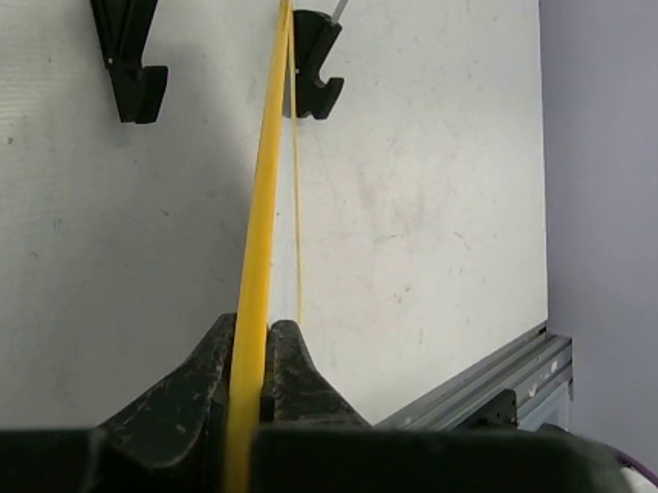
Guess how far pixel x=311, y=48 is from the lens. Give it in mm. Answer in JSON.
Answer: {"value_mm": 405}
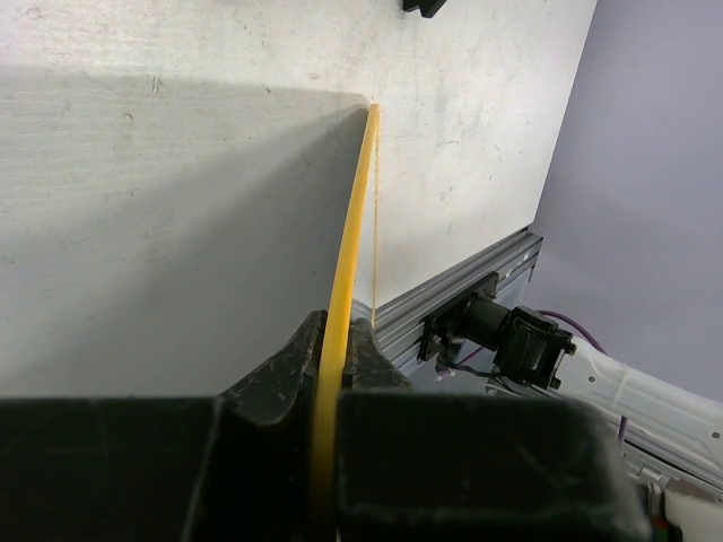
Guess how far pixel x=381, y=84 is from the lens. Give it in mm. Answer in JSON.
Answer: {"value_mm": 324}
